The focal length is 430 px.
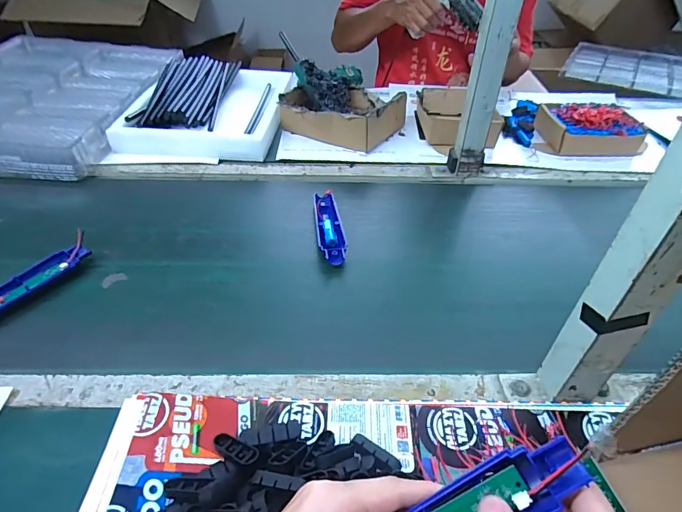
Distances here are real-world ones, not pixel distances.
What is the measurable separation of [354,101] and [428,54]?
329 millimetres

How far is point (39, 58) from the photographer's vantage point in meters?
1.12

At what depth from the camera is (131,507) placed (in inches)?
13.79

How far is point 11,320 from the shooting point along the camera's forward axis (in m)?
0.51

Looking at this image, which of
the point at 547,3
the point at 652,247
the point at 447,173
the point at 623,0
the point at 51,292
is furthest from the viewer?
the point at 547,3

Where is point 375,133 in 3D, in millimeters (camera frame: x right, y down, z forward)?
(65, -231, 809)

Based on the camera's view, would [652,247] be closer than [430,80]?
Yes

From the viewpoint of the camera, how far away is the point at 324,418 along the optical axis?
0.41 meters

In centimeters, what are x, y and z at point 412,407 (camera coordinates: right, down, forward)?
(7.0, 14.9, 42.2)

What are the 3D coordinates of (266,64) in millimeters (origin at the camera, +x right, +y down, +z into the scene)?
(-371, -956, 2134)

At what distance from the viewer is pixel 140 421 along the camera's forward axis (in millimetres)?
395

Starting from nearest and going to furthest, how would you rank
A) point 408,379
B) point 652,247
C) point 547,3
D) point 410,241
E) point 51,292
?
point 652,247
point 408,379
point 51,292
point 410,241
point 547,3

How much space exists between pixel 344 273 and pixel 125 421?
32.1 cm

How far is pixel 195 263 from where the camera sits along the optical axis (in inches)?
23.15

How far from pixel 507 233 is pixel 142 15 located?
179.2 cm

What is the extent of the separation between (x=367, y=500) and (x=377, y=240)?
1.471 feet

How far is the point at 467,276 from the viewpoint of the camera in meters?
0.61

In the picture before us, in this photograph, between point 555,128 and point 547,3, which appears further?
point 547,3

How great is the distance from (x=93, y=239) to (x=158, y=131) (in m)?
0.28

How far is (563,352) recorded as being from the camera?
0.41 m

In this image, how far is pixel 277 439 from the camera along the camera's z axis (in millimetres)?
377

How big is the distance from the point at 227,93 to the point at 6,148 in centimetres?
42.7

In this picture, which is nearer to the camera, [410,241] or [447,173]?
[410,241]
